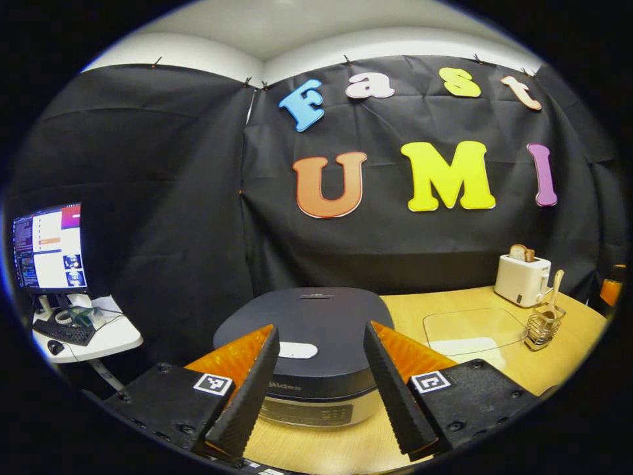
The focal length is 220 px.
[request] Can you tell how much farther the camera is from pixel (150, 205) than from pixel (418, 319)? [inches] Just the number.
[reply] 4.7
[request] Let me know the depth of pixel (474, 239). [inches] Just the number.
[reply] 23.0
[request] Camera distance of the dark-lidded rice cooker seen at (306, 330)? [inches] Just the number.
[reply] 8.2
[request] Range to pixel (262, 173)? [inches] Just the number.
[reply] 34.8
